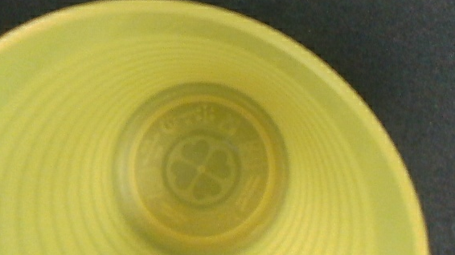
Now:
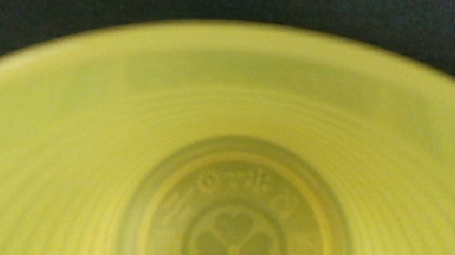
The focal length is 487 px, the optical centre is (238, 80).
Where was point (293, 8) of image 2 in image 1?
out of view
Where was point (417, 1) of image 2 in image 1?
out of view
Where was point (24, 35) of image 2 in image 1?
out of view
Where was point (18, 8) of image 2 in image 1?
out of view
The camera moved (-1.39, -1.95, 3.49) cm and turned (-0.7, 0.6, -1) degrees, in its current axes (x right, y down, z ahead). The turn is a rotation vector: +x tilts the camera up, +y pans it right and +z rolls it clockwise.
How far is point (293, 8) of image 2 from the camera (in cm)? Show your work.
Same point in image 1: out of view, so can't triangulate
Depth ≈ 11.6 cm
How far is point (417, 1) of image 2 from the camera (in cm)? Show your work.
Same point in image 1: out of view, so can't triangulate
Depth ≈ 11.6 cm
